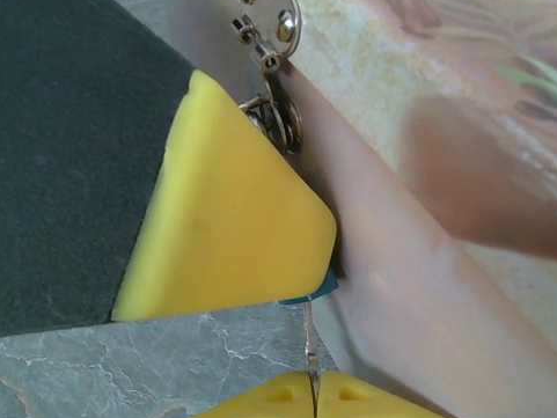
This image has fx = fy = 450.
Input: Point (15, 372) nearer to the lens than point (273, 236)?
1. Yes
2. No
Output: 2
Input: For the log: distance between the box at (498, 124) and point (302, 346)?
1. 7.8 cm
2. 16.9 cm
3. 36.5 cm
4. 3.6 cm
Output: 2
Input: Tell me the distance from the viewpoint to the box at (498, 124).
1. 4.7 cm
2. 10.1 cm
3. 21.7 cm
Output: 1
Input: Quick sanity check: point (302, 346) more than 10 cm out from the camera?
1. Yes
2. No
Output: 1
